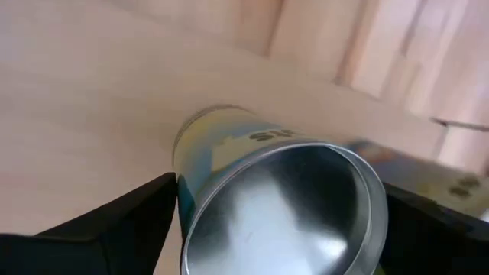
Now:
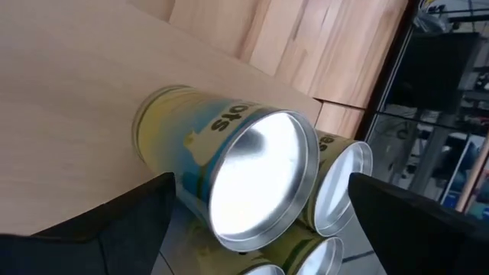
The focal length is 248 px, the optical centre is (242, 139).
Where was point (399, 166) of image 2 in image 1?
out of view
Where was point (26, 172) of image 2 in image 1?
hidden
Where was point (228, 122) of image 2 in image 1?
moved
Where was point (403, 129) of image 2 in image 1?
out of view
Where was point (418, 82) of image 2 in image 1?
out of view
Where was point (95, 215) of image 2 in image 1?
on the gripper
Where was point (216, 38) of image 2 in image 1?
[316, 63]
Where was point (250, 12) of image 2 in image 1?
[352, 31]
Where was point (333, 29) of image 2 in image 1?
[458, 34]
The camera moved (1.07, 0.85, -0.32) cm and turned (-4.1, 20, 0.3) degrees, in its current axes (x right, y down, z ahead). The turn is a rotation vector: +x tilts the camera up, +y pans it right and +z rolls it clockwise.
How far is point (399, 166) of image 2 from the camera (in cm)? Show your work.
Match in image 1: out of view, so can't triangulate
Depth ≈ 307.4 cm
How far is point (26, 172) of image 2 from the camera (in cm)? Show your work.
Match in image 1: hidden, so can't triangulate
Depth ≈ 13.6 cm
